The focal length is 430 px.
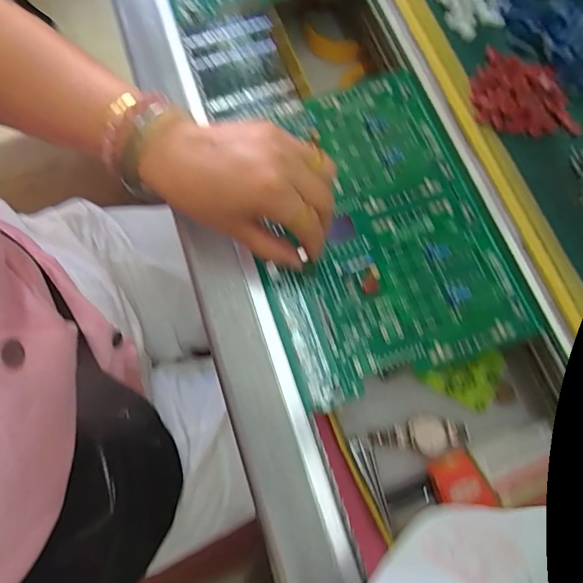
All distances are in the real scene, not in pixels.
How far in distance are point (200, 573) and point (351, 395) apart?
1.323 ft

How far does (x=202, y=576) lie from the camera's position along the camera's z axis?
537 millimetres

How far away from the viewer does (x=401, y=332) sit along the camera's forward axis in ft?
0.99

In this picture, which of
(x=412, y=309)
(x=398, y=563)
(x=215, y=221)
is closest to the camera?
(x=398, y=563)

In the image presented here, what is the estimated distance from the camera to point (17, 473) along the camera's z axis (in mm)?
235

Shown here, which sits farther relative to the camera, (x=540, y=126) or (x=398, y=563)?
(x=540, y=126)

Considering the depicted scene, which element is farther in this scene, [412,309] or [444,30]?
[444,30]

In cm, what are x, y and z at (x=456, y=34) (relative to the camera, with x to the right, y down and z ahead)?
(13.7, -21.5, 36.1)

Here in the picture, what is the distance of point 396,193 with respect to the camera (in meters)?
0.33

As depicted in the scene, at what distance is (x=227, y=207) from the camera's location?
256mm

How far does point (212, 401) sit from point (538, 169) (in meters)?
0.37

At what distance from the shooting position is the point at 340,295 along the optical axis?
31.3cm

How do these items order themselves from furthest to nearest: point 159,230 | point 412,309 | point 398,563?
point 159,230
point 412,309
point 398,563

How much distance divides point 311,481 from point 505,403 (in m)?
0.19

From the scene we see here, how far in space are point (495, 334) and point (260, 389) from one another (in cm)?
16.6

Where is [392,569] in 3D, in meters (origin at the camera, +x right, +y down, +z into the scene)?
(0.050, 0.137, 0.213)

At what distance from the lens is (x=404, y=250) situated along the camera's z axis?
1.057ft

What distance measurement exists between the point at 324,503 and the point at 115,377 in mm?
199

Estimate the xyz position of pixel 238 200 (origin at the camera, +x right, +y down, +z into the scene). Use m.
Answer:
(-0.031, -0.053, 0.252)

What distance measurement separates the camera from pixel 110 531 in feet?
1.06

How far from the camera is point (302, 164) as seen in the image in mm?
262

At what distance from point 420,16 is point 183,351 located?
1.357ft
